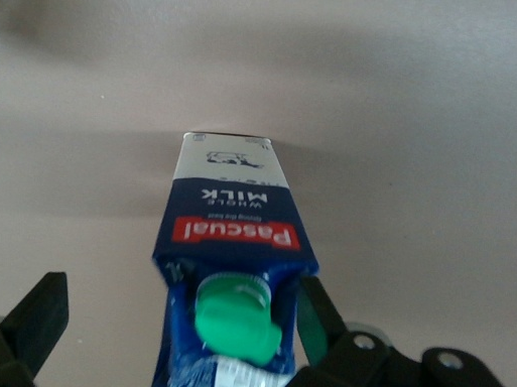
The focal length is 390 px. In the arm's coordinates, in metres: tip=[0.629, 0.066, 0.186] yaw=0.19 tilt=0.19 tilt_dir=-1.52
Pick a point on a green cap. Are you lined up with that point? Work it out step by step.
Green cap: pixel (235, 326)
Where the gripper would land: (183, 291)
Gap right in the picture ~ 0.022 m
Gap up in the picture ~ -0.006 m
Picture right, in the arm's axes = (cos(yaw), sin(yaw)) = (cos(0.19), sin(0.19)) = (0.982, 0.189)
Picture up, in the arm's axes = (-sin(yaw), cos(yaw)) = (-0.189, 0.982)
Move = gap right * picture right + gap up * picture up = 0.022 * (0.982, 0.189) + (-0.006) * (-0.189, 0.982) = (0.023, -0.002) m
Target = tip + move = (0.629, 0.066) + (0.023, -0.002) = (0.652, 0.064) m
Distance to move = sqrt(0.023**2 + (-0.002)**2) = 0.023 m
Lined up (within 0.02 m)? 0.023 >= 0.02, so no
